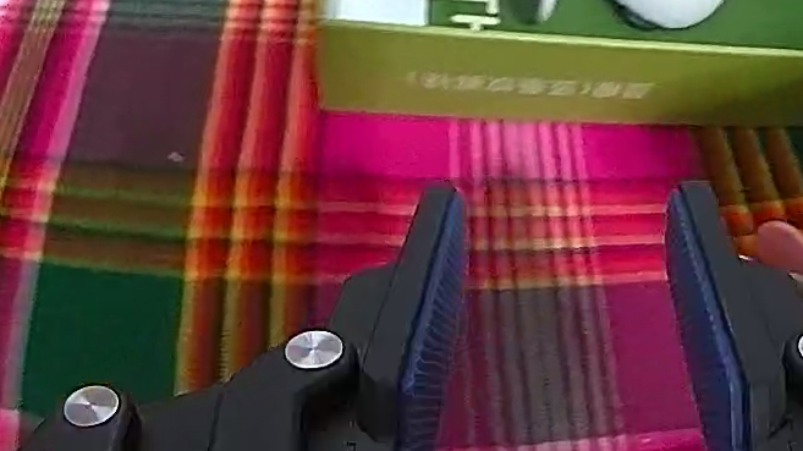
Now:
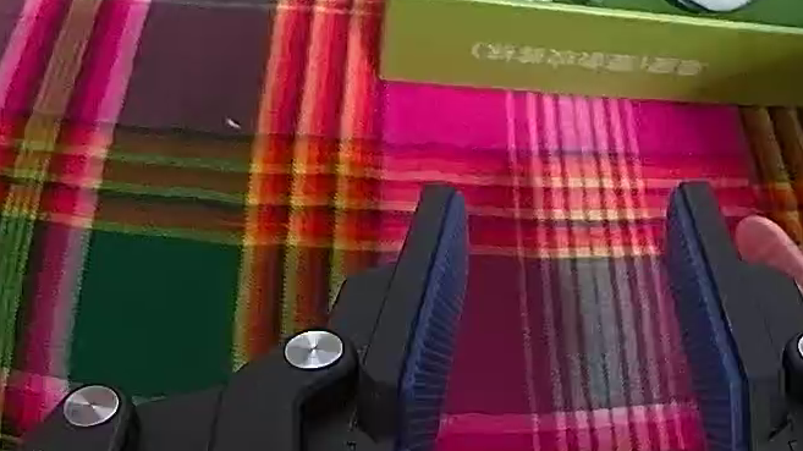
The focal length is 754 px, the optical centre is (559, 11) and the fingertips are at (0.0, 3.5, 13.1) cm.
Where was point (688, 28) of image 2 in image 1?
[634, 50]
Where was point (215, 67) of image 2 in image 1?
[160, 100]
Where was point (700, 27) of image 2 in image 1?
[647, 49]
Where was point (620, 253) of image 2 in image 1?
[566, 283]
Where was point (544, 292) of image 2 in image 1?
[487, 324]
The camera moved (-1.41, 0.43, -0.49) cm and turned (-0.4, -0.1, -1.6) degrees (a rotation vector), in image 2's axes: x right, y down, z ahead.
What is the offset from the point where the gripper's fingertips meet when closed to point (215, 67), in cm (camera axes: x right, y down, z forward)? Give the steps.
In image 1: (160, 100)
Lens distortion: too large to triangulate
Depth ≈ 17.6 cm
Right of the camera ≈ -8.7 cm
Down from the camera ≈ 1.4 cm
From the fingertips = (right, down, depth) − fingertips = (-8.7, 1.4, 17.6) − (0.0, 3.5, 13.1) = (-8.7, -2.1, 4.5) cm
Between the fingers? no
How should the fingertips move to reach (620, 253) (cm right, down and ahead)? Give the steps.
In image 1: (566, 283)
Lens distortion: small
Corrected for the turn = (566, 283) rotated by (0.4, 0.1, 1.6) degrees = (560, 277)
Disparity in x = 560 − 620 = -60 px
Pixels from centre = 560 − 559 = 1 px
Depth = (focal length × move right − pixels from centre × move ahead) ÷ disparity = (754 × (-1.41) − 1 × (-0.49)) ÷ (-60) = (-1063.14 − (-0.49)) ÷ (-60) = -1062.65 ÷ (-60) = 17.7 cm
Right of the camera ≈ 1.5 cm
Down from the camera ≈ 5.9 cm
From the fingertips = (right, down, depth) − fingertips = (1.5, 5.9, 17.7) − (0.0, 3.5, 13.1) = (1.5, 2.4, 4.6) cm
Between the fingers? no
